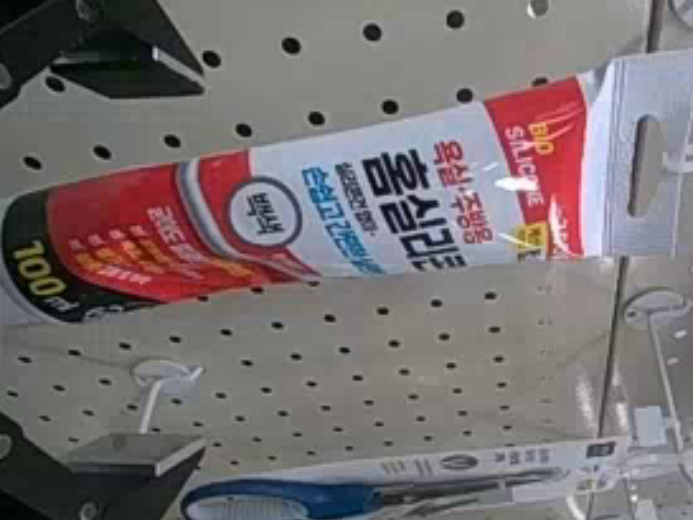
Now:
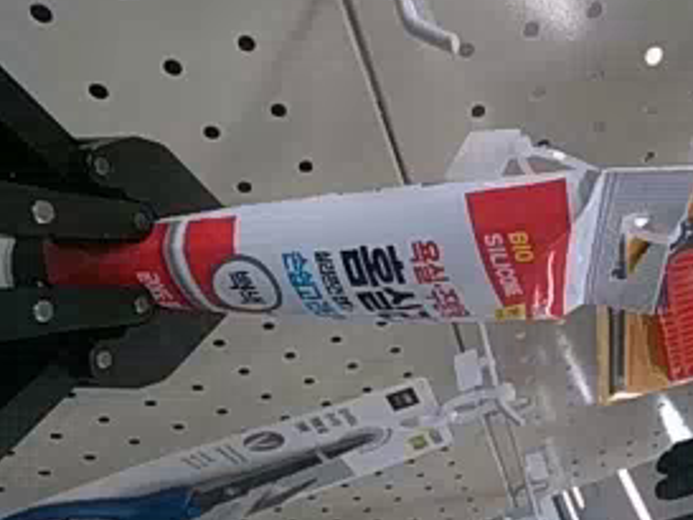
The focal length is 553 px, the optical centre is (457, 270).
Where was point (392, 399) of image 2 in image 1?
[591, 448]
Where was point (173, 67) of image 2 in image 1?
[465, 94]
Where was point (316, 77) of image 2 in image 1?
hidden
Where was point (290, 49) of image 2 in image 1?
hidden
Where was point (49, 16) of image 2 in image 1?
[377, 35]
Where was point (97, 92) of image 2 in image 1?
[388, 107]
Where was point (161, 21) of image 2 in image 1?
[473, 52]
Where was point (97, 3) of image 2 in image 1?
[424, 29]
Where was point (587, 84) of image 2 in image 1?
out of view
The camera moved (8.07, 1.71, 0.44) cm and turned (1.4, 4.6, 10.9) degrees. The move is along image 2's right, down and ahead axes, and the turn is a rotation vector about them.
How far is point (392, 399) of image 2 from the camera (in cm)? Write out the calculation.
Same point in image 1: (591, 448)
Lens distortion: small
Without the rotation = (591, 448) rotated by (-1.4, -4.6, -10.9) degrees = (578, 435)
Parallax in x = 578 - 392 = 186 px
Pixels from centre = 578 - 457 = 121 px
Depth = (focal length * move right - pixels from centre * move ahead) / parallax = (553 * 8.07 - 121 * 0.44) / 186 = (4462.71 - 53.24) / 186 = 4409.47 / 186 = 23.7 cm
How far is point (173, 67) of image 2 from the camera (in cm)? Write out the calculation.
Same point in image 1: (465, 94)
Lens distortion: small
Without the rotation = (465, 94) rotated by (-1.4, -4.6, -10.9) degrees = (389, 114)
Parallax in x = 389 - 173 = 216 px
Pixels from centre = 389 - 457 = -68 px
Depth = (focal length * move right - pixels from centre * move ahead) / parallax = (553 * 8.07 - (-68) * 0.44) / 216 = (4462.71 - (-29.92)) / 216 = 4492.63 / 216 = 20.8 cm
